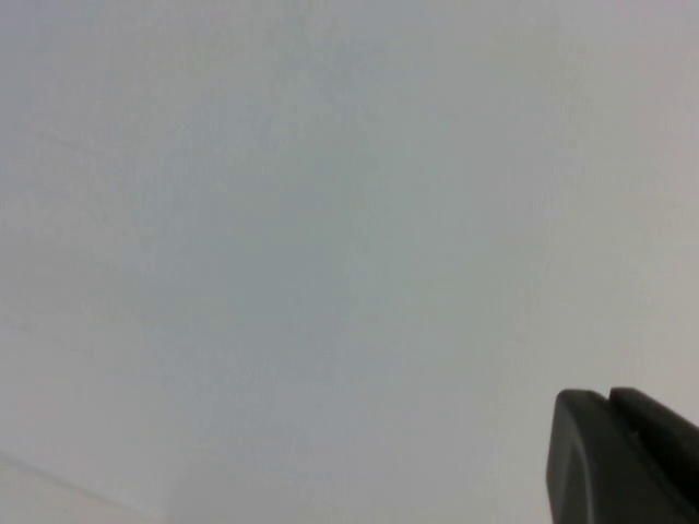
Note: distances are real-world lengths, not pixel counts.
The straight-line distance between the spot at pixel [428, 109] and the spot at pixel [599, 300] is 201 mm.
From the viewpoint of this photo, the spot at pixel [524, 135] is 478 mm away.
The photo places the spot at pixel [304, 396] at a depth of 601 mm.
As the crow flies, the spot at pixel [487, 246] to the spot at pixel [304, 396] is 218 mm.
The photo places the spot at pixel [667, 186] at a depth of 481 mm.
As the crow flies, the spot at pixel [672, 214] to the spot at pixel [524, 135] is 124 mm.
